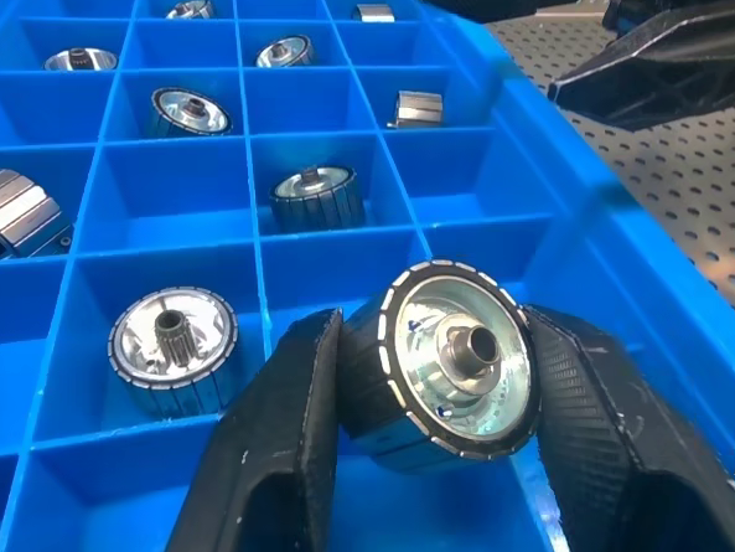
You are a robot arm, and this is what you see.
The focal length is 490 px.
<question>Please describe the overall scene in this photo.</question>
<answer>A blue tray divided into a grid of compartments fills most of the view, and several of its compartments hold cylindrical metal parts with ridged sides. In the foreground, two black gripper fingers hold one such part. A perforated metallic surface and another dark object are visible at the upper right.</answer>
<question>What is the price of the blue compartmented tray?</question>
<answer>The price of the tray cannot be determined from this photo.</answer>
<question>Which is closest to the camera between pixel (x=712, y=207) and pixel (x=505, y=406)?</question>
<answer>Pixel (x=505, y=406).</answer>
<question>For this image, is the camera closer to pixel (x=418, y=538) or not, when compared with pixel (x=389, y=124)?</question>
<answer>Yep.</answer>
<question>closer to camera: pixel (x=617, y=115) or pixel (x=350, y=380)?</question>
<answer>Pixel (x=350, y=380).</answer>
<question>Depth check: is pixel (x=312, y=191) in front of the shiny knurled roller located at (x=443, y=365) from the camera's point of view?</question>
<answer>Nope.</answer>
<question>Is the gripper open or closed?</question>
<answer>The gripper is closed around a cylindrical metal part, with its fingers held apart by that part.</answer>
